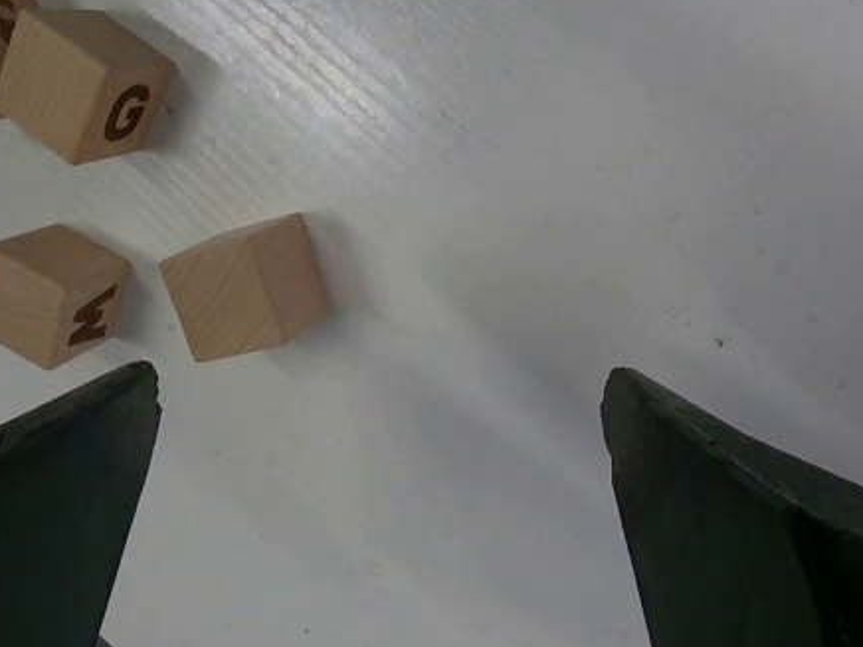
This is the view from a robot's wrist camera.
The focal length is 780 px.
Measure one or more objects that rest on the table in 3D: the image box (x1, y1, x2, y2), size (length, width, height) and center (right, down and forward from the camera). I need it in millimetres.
- wooden letter cube: [160, 214, 331, 362], [31, 31, 29], [-48, -11, 212] mm

